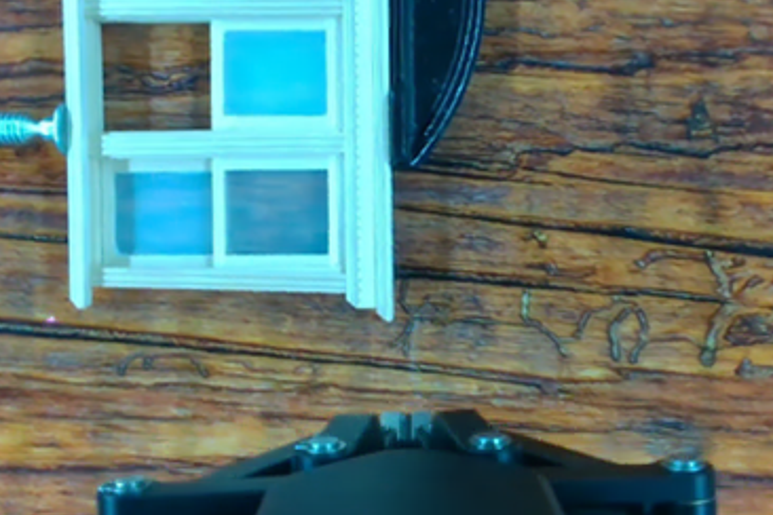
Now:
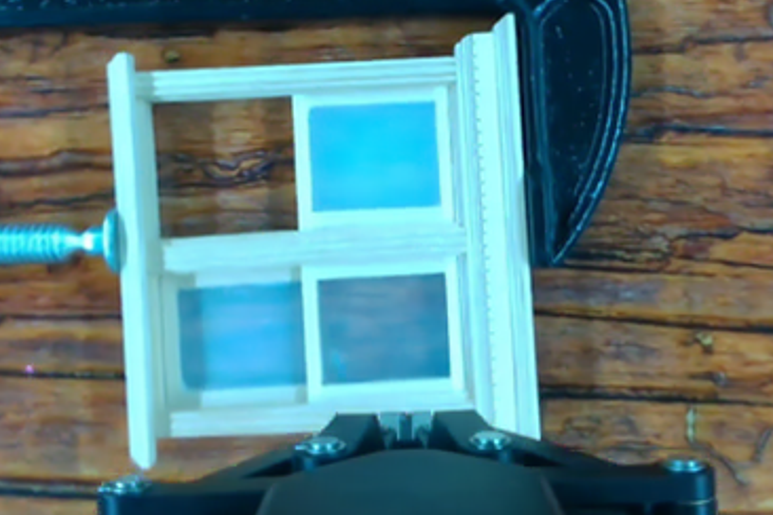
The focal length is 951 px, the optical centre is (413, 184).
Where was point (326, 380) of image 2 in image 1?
[229, 251]
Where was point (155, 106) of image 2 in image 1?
[103, 26]
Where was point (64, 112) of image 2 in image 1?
[33, 28]
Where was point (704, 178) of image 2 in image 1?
[547, 104]
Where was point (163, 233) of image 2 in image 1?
[106, 128]
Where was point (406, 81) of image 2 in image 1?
[302, 12]
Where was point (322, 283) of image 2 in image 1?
[228, 174]
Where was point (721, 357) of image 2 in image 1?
[553, 251]
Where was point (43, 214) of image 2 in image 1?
[14, 108]
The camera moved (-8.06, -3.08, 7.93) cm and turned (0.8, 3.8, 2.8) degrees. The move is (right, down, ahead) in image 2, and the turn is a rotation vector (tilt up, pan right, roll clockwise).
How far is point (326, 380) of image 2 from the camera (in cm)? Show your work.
Match in image 1: (229, 251)
Lens distortion: small
Without the rotation = (229, 251) rotated by (-0.8, -3.8, -2.8) degrees = (166, 276)
Disparity in x = 166 − 326 = -160 px
Pixels from centre = 166 − 413 = -247 px
Depth = (focal length × move right − pixels from centre × move ahead) ÷ disparity = (951 × (-8.06) − (-247) × 7.93) ÷ (-160) = (-7665.06 − (-1958.71)) ÷ (-160) = -5706.35 ÷ (-160) = 35.7 cm
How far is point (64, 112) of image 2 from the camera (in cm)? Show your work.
Match in image 1: (33, 28)
Lens distortion: small
Without the rotation = (33, 28) rotated by (-0.8, -3.8, -2.8) degrees = (-48, 58)
Disparity in x = -48 − 64 = -112 px
Pixels from centre = -48 − 413 = -461 px
Depth = (focal length × move right − pixels from centre × move ahead) ÷ disparity = (951 × (-8.06) − (-461) × 7.93) ÷ (-112) = (-7665.06 − (-3655.73)) ÷ (-112) = -4009.33 ÷ (-112) = 35.8 cm
